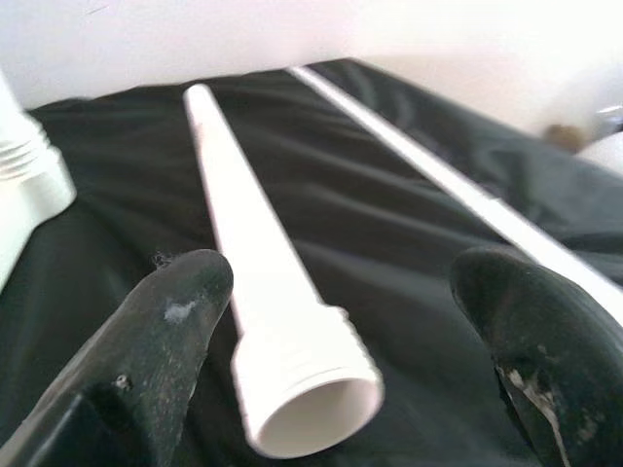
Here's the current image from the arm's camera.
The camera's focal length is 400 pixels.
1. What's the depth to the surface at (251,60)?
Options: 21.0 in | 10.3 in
21.0 in
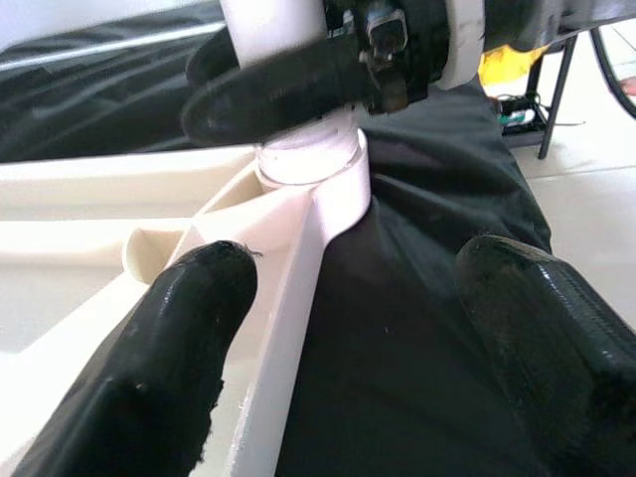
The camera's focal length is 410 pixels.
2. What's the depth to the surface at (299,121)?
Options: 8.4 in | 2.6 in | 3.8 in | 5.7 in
5.7 in
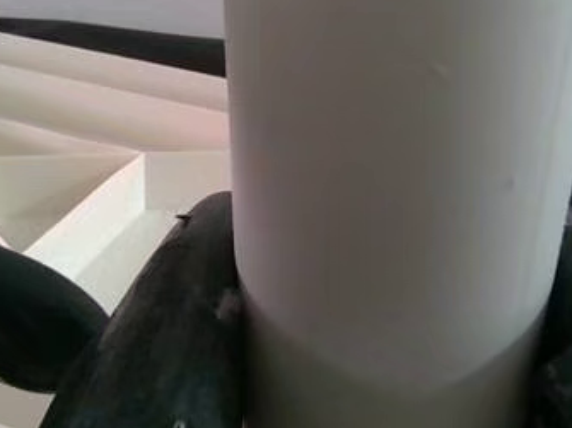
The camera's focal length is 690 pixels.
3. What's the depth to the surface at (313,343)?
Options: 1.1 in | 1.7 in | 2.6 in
2.6 in
